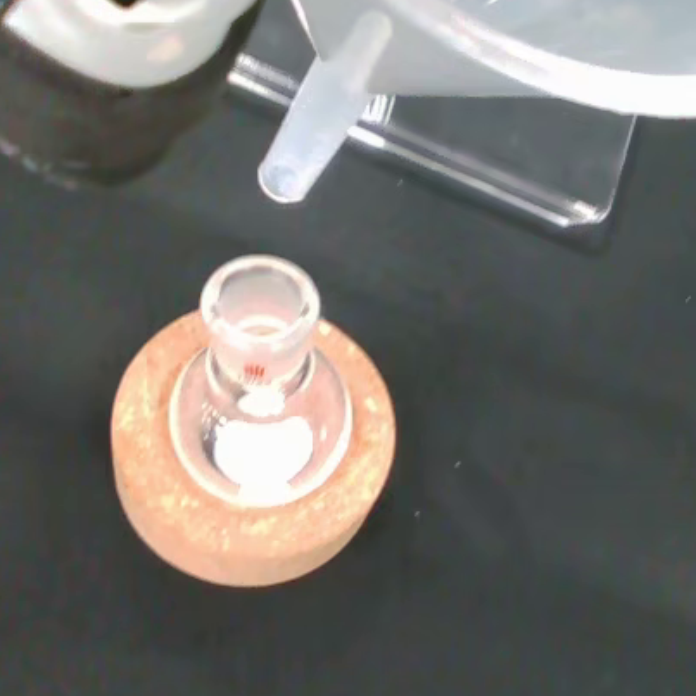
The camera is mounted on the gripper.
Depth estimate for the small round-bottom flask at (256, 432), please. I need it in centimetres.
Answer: 28.6 cm
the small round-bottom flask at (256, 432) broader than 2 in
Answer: Yep
